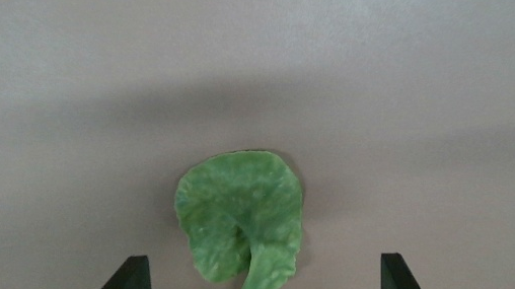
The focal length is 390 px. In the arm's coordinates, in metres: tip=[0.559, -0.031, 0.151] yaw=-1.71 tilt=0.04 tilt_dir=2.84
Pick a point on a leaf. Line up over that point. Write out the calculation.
Leaf: at (239, 199)
Where the gripper would land: (277, 166)
Error right in the image ≈ -0.030 m
Error up in the image ≈ -0.025 m
Image right, in the arm's axes = (cos(yaw), sin(yaw)) = (cos(-1.71), sin(-1.71)) = (-0.139, -0.990)
Image up, in the arm's axes = (-sin(yaw), cos(yaw)) = (0.990, -0.139)
Move = error right × image right + error up × image up = -0.030 × (-0.139, -0.990) + (-0.025) × (0.990, -0.139) = (-0.021, 0.033) m
Goal = tip + move = (0.559, -0.031) + (-0.021, 0.033) = (0.538, 0.002) m
Length of the move = √((-0.021)² + 0.033²) = 0.039 m
Lined up before moving (within 0.02 m)? 0.039 ≥ 0.02, so no
